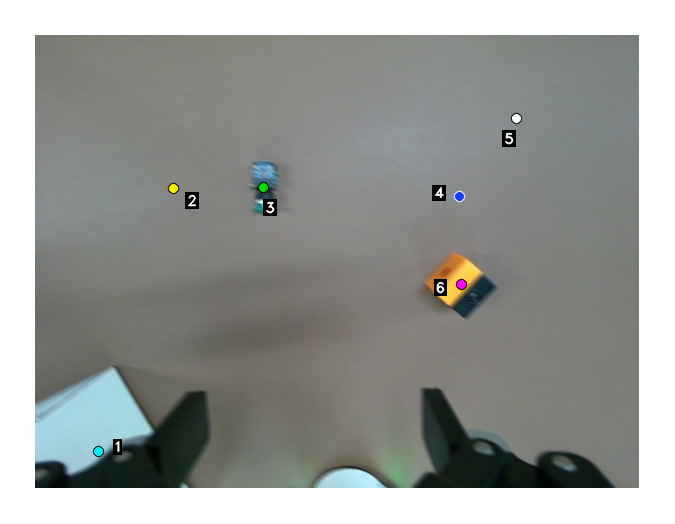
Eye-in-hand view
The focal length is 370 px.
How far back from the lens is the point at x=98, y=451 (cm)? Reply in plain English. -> From the lens, the point at x=98, y=451 is about 55.5 cm away.
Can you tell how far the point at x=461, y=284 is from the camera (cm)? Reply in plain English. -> Relative to the camera, the point at x=461, y=284 sits at a depth of 55.3 cm.
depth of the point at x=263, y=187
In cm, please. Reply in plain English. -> By my estimate, the point at x=263, y=187 is 58.6 cm from the camera.
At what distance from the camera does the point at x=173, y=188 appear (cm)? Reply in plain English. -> The point at x=173, y=188 has a depth from the camera of 61.2 cm.
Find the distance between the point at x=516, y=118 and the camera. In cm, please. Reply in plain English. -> The camera sees the point at x=516, y=118 at a depth of 58.1 cm.
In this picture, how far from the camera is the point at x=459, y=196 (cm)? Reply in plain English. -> The depth of the point at x=459, y=196 is 60.4 cm.
